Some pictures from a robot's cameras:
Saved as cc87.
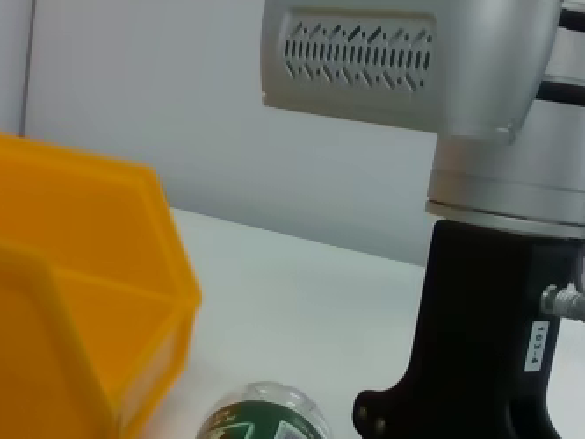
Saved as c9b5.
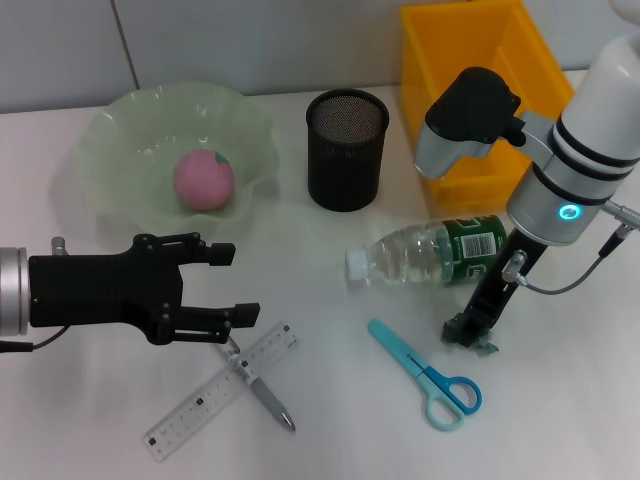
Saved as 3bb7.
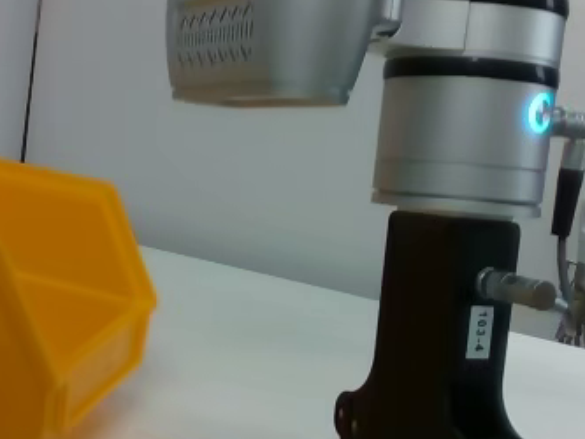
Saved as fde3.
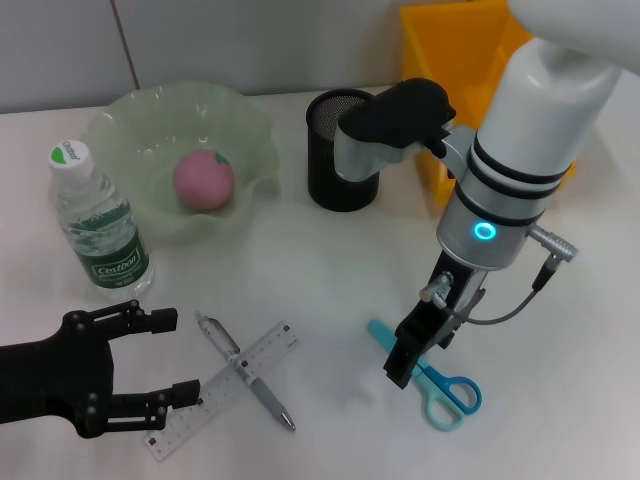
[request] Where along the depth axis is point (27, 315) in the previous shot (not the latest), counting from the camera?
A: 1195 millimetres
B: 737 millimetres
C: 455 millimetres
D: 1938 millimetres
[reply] C
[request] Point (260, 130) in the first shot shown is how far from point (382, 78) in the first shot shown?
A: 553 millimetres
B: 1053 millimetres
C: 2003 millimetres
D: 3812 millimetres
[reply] A
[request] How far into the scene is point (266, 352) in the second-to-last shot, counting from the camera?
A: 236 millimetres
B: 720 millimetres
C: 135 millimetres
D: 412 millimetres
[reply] B
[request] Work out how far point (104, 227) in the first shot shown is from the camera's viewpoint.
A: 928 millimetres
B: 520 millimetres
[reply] B
